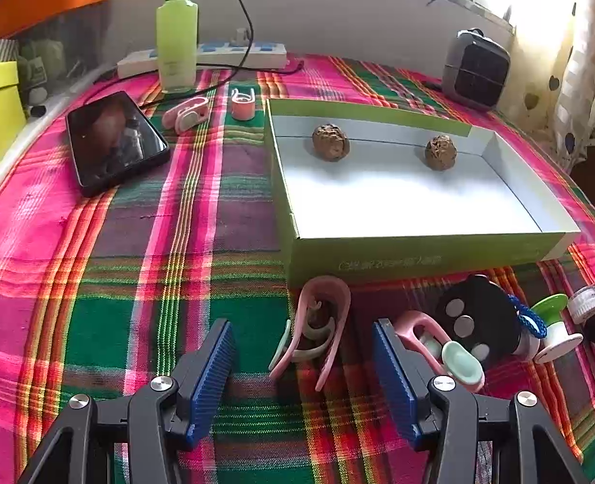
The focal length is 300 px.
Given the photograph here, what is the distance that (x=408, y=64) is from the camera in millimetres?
562

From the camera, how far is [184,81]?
0.939 feet

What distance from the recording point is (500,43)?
50.8 cm

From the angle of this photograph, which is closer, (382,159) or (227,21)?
(382,159)

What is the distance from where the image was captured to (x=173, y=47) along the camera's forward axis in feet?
0.824

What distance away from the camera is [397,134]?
243 mm

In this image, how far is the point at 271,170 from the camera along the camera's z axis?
0.184 meters

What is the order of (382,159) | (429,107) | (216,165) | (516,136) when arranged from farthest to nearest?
(516,136)
(429,107)
(382,159)
(216,165)

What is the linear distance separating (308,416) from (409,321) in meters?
0.058

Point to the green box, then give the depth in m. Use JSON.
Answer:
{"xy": [423, 253], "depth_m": 0.136}

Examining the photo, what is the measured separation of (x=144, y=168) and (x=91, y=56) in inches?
17.47

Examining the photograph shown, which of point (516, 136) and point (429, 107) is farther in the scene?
point (516, 136)

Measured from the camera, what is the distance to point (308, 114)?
222 millimetres

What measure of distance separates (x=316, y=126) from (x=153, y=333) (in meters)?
0.193

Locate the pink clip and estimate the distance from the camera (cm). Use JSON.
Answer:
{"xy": [311, 340], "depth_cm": 11.9}

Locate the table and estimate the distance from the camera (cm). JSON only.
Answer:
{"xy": [110, 270], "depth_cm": 13.6}

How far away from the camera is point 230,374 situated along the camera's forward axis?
0.369 ft

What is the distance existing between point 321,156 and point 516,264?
0.167 m

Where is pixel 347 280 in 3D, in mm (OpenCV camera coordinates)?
(25, 19, 144)

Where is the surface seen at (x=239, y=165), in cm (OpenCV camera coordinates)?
(-4.1, -5.4, 20.3)
